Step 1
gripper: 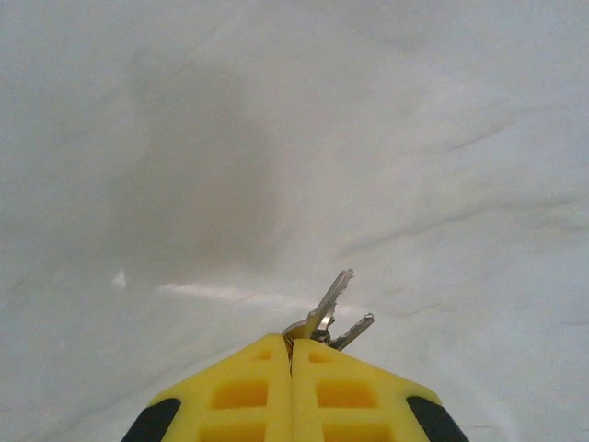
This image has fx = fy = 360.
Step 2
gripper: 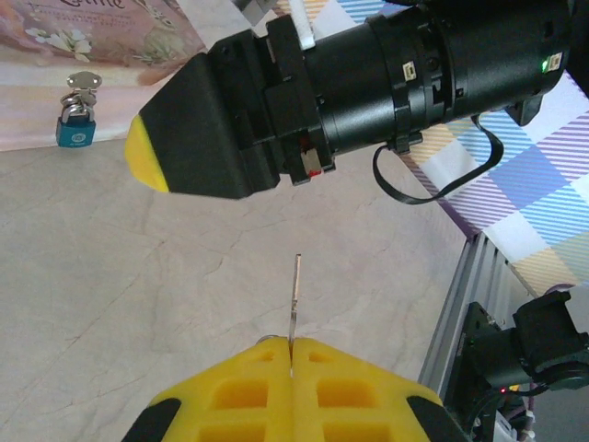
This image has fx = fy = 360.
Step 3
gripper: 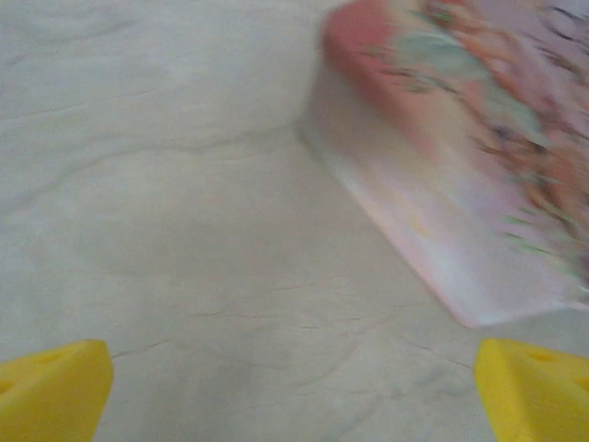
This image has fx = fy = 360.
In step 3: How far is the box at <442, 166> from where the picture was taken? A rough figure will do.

Approx. 16 centimetres.

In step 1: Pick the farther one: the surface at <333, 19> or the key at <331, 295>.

The key at <331, 295>.

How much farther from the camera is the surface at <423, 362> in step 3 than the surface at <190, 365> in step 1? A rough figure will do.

7 centimetres.

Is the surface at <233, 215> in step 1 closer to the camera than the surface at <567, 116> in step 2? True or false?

True.

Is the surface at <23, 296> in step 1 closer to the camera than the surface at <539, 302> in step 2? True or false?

True.

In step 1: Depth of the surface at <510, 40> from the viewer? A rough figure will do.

Approx. 12 centimetres.

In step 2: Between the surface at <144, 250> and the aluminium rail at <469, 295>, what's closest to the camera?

The surface at <144, 250>.

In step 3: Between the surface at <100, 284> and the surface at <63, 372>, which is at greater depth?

The surface at <100, 284>.

